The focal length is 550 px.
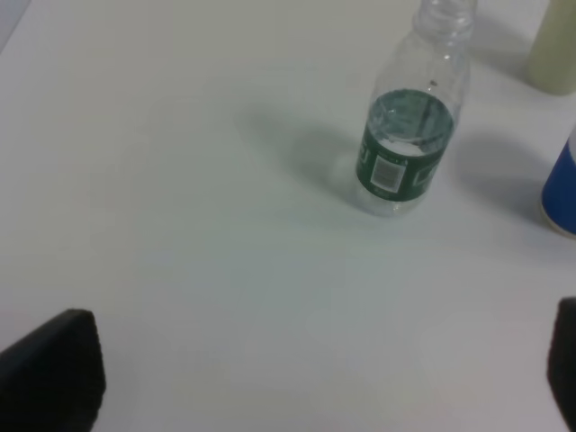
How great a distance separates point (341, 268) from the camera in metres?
0.38

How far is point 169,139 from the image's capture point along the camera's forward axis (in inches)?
17.90

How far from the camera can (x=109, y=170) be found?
0.43 metres

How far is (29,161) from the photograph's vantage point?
43.2 cm

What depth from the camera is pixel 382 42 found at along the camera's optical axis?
1.798ft

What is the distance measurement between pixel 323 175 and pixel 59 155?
0.689 ft

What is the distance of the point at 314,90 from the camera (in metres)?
0.50

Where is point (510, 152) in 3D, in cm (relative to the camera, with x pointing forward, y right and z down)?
(46.1, 18.7, -5.0)

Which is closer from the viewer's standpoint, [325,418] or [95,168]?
[325,418]

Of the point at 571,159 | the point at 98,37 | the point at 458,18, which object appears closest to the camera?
the point at 458,18

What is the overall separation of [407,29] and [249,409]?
411 mm

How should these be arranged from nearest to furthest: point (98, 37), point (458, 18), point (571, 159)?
point (458, 18)
point (571, 159)
point (98, 37)

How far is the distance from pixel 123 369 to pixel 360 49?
0.37 m

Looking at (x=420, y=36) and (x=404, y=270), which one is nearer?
(x=420, y=36)

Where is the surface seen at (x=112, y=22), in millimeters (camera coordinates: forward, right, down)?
(552, -175, -189)

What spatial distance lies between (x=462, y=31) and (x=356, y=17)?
287 millimetres

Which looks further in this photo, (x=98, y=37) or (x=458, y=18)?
(x=98, y=37)

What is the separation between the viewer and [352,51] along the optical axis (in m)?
0.54

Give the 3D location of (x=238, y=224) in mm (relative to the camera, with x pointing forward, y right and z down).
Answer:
(402, -36, 9)

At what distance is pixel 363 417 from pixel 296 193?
6.85 inches

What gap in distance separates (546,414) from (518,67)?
1.101 ft

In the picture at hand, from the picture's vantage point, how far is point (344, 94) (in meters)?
0.50

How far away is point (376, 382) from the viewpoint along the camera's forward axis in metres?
0.33
